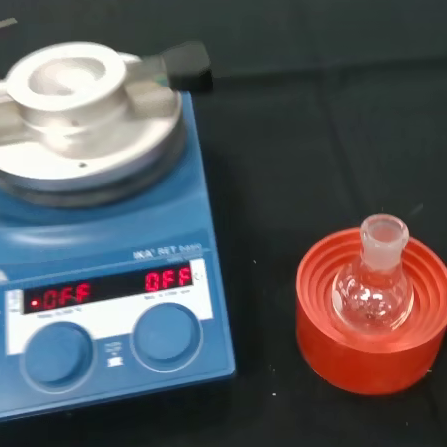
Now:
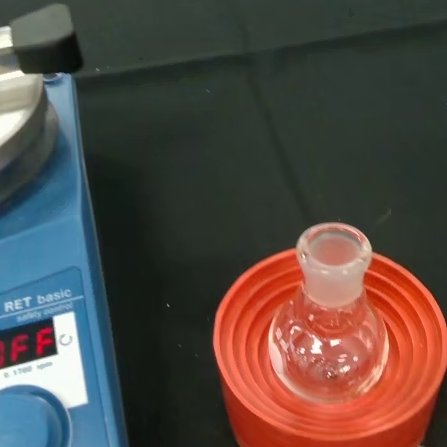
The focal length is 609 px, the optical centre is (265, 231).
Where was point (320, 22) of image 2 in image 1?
[378, 45]
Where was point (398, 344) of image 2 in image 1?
[420, 299]
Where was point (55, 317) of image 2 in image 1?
[191, 261]
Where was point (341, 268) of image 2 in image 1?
[388, 244]
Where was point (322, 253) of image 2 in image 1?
[376, 233]
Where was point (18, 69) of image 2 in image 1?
[167, 87]
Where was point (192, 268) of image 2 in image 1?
[272, 237]
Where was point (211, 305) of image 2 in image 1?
[286, 265]
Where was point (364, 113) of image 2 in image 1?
[409, 127]
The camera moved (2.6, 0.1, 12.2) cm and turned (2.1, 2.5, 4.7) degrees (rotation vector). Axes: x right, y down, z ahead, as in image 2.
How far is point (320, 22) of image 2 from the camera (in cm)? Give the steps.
In image 1: (378, 45)
Lens distortion: small
Without the rotation = (378, 45) rotated by (-2.1, -2.5, -4.7) degrees = (335, 63)
Parallax in y = 63 - 22 = 41 px
Pixels from centre = 63 - 231 = -168 px
Depth = (focal length · move down - pixels from centre · move ahead) / parallax = (609 · 0.1 - (-168) · 12.2) / 41 = (60.9 - (-2049.6)) / 41 = 2110.5 / 41 = 51.5 cm
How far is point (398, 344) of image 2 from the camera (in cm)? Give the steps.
In image 1: (420, 299)
Lens distortion: small
Without the rotation = (420, 299) rotated by (-2.1, -2.5, -4.7) degrees = (399, 309)
Parallax in y = 309 - 344 = -35 px
Pixels from centre = 309 - 231 = 78 px
Depth = (focal length · move down - pixels from centre · move ahead) / parallax = (609 · 0.1 - 78 · 12.2) / (-35) = (60.9 - 951.6) / (-35) = -890.7 / (-35) = 25.4 cm
